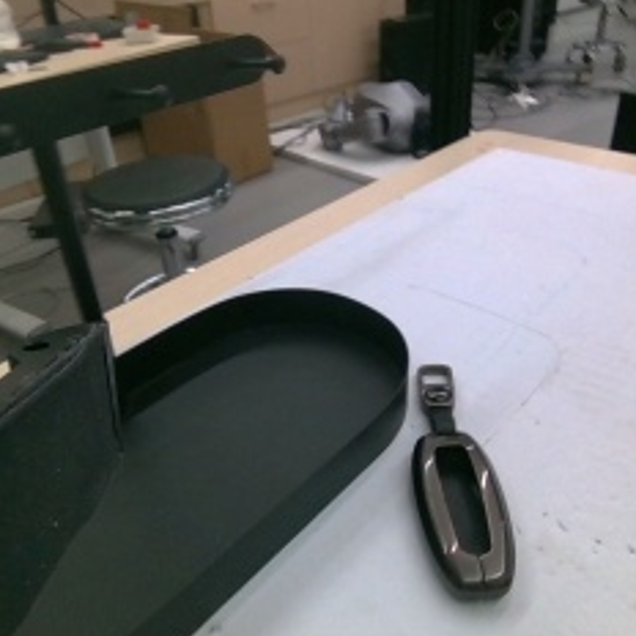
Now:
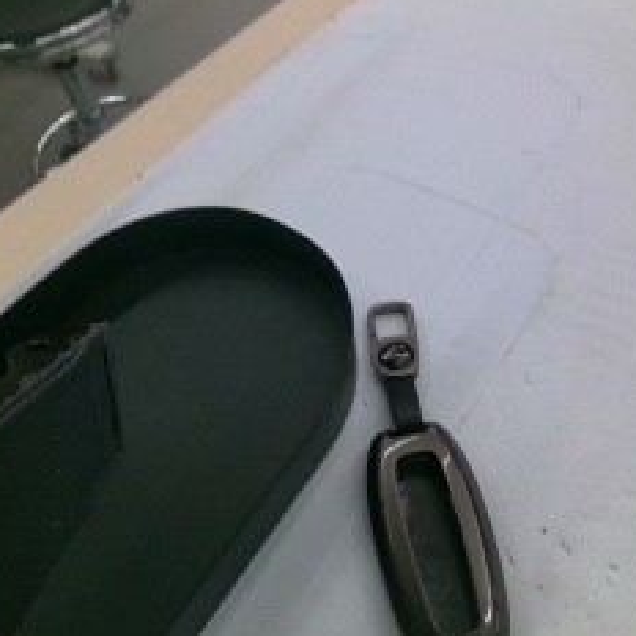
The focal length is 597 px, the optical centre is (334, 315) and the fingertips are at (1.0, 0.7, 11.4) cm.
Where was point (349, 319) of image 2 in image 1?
[404, 365]
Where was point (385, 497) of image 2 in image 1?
[425, 470]
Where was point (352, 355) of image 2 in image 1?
[403, 392]
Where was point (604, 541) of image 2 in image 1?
[591, 525]
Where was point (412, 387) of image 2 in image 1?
[449, 414]
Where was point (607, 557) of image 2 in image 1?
[593, 535]
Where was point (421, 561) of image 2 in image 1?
[449, 510]
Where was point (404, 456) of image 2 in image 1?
[441, 447]
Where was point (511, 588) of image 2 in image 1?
[517, 545]
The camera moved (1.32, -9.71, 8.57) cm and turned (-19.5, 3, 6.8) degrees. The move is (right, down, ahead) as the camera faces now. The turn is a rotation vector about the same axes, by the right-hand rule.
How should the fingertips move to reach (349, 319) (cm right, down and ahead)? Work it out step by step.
Match in image 1: (404, 365)
Lens distortion: small
Without the rotation = (404, 365) rotated by (19.5, -3, -6.8) degrees = (367, 152)
Parallax in y = 152 - 319 = -167 px
Pixels from centre = 152 - 315 = -163 px
Depth = (focal length · move down - pixels from centre · move ahead) / parallax = (597 · (-9.71) - (-163) · 8.57) / (-167) = (-5796.87 - (-1396.91)) / (-167) = -4399.96 / (-167) = 26.3 cm
Right of the camera = (x - centre x) · depth / focal length = (349 - 334) · 26.3 / 597 = 0.7 cm
Down from the camera = (y - centre y) · depth / focal length = (319 - 315) · 26.3 / 597 = 0.2 cm
Offset = (right, down, depth) - fingertips = (0.7, 0.2, 26.3) - (1.0, 0.7, 11.4) = (-0.3, -0.5, 14.9) cm
Is that point where the fingertips would close? no
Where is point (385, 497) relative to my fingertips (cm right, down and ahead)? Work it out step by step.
Match in image 1: (425, 470)
Lens distortion: small
Without the rotation = (425, 470) rotated by (19.5, -3, -6.8) degrees = (396, 254)
Parallax in y = 254 - 497 = -243 px
Pixels from centre = 254 - 315 = -61 px
Depth = (focal length · move down - pixels from centre · move ahead) / parallax = (597 · (-9.71) - (-61) · 8.57) / (-243) = (-5796.87 - (-522.77)) / (-243) = -5274.1 / (-243) = 21.7 cm
Right of the camera = (x - centre x) · depth / focal length = (385 - 334) · 21.7 / 597 = 1.9 cm
Down from the camera = (y - centre y) · depth / focal length = (497 - 315) · 21.7 / 597 = 6.6 cm
Offset = (right, down, depth) - fingertips = (1.9, 6.6, 21.7) - (1.0, 0.7, 11.4) = (0.9, 5.9, 10.3) cm
Is that point where the fingertips would close? no
